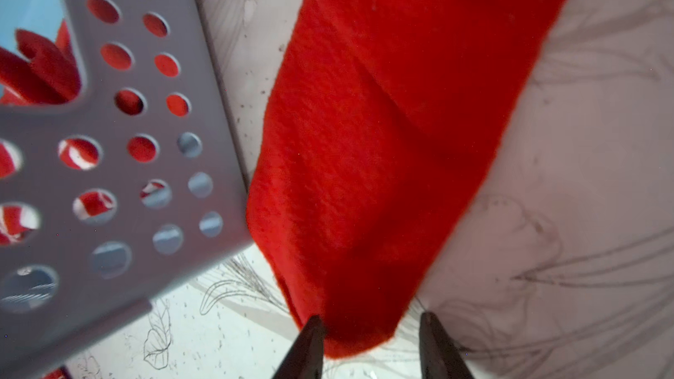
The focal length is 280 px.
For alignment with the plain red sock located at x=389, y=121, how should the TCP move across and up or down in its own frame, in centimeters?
0.5 centimeters to the right and 6.3 centimeters up.

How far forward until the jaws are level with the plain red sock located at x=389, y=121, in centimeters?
1.8 centimeters.

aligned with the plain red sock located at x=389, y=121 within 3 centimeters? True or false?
False.

